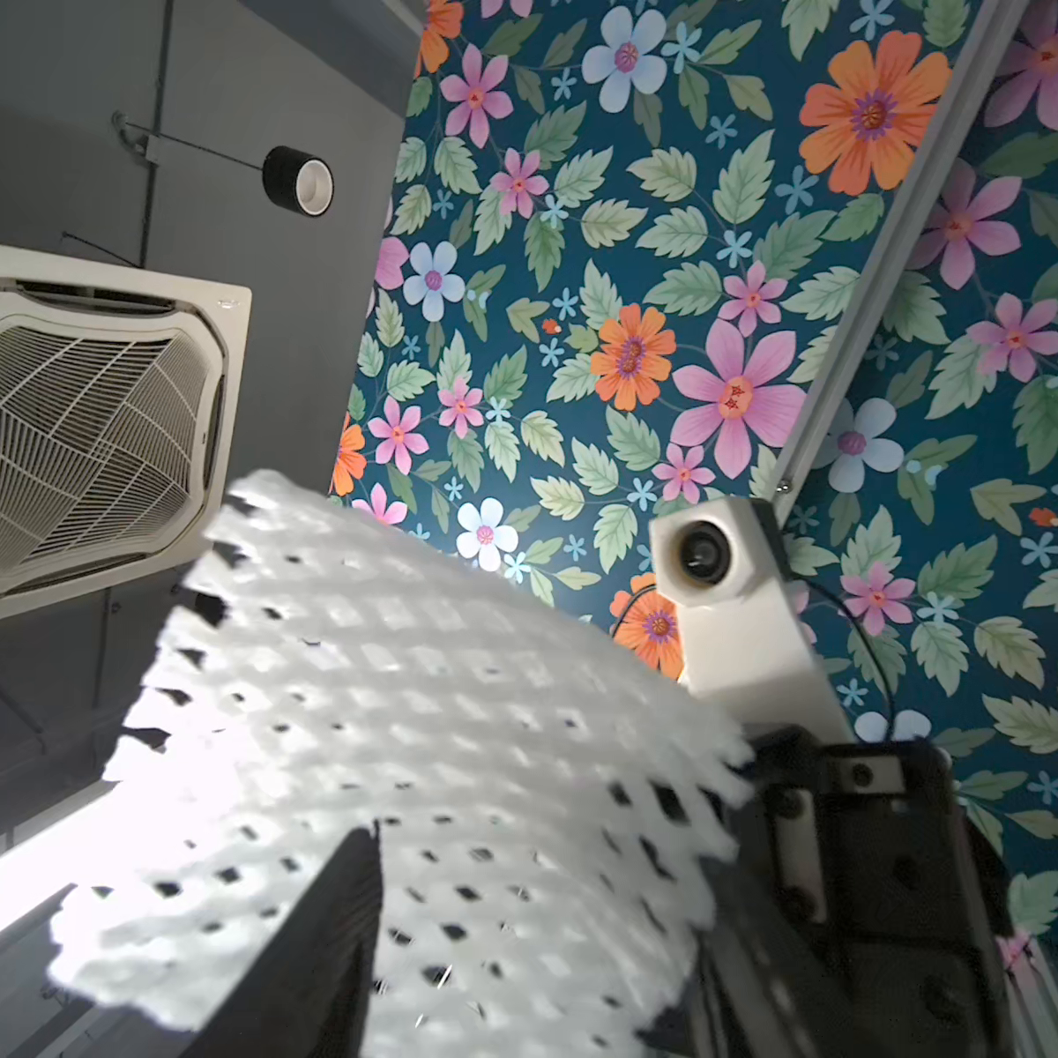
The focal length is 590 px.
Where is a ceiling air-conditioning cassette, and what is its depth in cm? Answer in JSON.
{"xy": [42, 372], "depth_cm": 135.0}
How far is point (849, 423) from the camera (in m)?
0.575
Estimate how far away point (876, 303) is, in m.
0.518
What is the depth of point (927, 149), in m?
0.485
